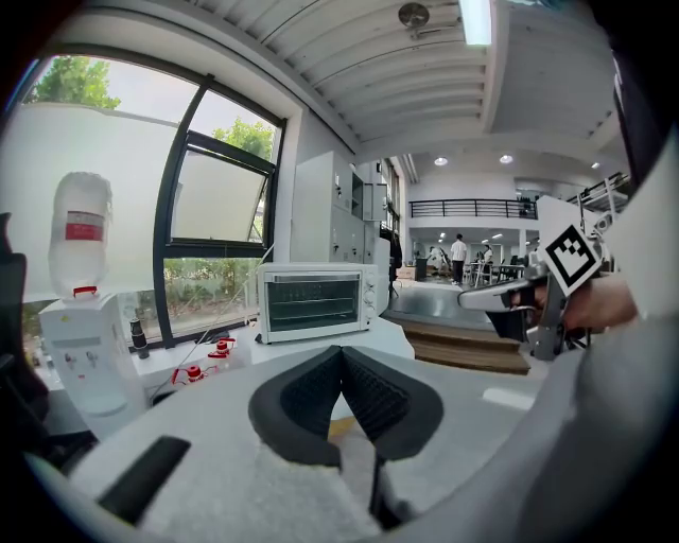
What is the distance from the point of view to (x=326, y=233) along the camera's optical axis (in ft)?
3.714

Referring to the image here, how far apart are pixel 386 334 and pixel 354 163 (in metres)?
2.623

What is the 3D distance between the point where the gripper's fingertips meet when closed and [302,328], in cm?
46.9

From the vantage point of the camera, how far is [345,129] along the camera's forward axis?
186.0 cm

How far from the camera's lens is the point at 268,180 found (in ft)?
4.571

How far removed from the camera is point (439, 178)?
5918mm

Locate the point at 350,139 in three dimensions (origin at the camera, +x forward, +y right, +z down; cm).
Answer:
(202.5, 16.1, -194.1)

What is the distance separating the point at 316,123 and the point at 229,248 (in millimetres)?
1705

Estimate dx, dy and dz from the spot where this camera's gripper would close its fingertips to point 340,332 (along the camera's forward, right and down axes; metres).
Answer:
(0.457, -0.008, 0.185)

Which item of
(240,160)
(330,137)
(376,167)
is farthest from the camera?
(376,167)

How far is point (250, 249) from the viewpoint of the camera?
1309 mm

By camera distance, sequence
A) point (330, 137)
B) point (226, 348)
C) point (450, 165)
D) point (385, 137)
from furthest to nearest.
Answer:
point (450, 165) > point (385, 137) > point (330, 137) > point (226, 348)

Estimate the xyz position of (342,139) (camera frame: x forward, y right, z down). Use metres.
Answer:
(1.933, 0.032, -1.851)

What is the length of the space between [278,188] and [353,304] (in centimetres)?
140.4

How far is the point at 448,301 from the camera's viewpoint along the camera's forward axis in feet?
8.863

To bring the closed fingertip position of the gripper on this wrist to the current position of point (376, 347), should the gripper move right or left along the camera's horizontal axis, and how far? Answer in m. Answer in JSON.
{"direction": "right", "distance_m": 0.114}

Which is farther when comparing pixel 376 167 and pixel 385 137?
pixel 376 167

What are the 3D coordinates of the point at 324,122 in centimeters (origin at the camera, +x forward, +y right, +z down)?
(160.2, -19.9, -184.4)

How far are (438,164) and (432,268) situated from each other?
4.684m

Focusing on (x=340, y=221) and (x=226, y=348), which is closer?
(x=226, y=348)

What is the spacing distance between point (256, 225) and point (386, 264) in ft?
5.638

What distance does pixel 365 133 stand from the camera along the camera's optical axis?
6.642 feet

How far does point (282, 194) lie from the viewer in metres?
1.391

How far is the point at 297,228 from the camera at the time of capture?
1.291m

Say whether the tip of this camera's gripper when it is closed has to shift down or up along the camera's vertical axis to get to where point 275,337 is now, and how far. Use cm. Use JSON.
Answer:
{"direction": "down", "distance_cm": 17.6}

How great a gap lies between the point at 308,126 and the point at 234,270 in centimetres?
167.1

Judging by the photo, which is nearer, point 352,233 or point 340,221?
point 340,221
